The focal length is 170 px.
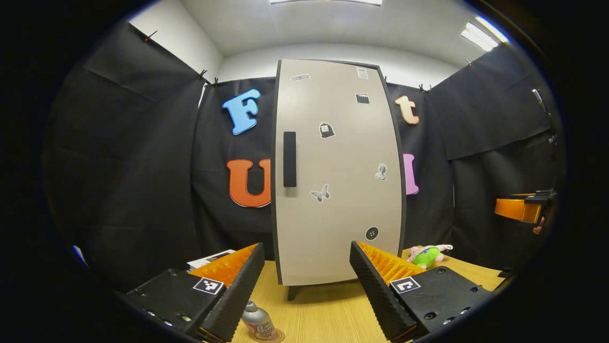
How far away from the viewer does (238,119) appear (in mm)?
974

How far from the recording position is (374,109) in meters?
0.462

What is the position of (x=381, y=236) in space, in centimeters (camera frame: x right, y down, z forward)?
(20.9, 20.2, 40.3)

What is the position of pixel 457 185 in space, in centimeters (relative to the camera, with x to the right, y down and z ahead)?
(105.7, 11.7, 83.5)

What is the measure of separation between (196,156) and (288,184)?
0.762m

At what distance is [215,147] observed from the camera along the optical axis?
35.74 inches

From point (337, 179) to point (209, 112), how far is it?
100.6 centimetres

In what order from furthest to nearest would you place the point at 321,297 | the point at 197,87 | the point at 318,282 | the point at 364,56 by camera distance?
the point at 364,56 > the point at 197,87 > the point at 321,297 > the point at 318,282

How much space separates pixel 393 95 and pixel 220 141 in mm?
1251

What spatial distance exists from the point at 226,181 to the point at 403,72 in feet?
6.440

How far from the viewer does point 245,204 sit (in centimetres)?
83.4

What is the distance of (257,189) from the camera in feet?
2.789

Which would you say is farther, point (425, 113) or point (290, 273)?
point (425, 113)

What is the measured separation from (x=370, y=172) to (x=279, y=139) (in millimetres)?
258

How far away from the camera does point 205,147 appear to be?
35.05 inches

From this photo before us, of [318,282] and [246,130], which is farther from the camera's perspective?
[246,130]

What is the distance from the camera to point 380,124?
0.455m

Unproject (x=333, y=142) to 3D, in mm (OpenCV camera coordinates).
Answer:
(76, -87, 438)

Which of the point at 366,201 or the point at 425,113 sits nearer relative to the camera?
the point at 366,201

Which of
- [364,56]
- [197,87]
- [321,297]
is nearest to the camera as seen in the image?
[321,297]

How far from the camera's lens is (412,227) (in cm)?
87.4

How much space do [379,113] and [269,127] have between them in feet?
2.222

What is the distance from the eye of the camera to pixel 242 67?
57.23 inches
